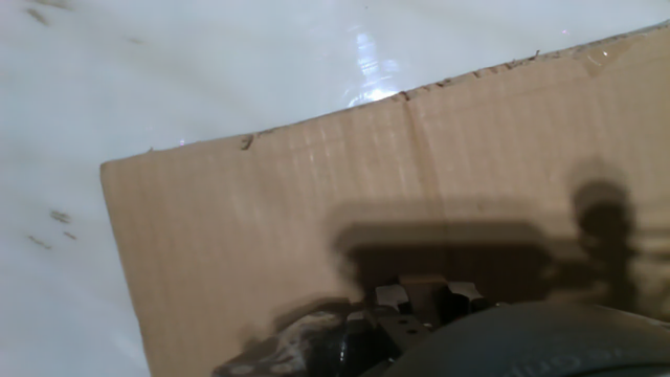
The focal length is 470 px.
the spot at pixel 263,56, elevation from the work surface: 0.0 cm
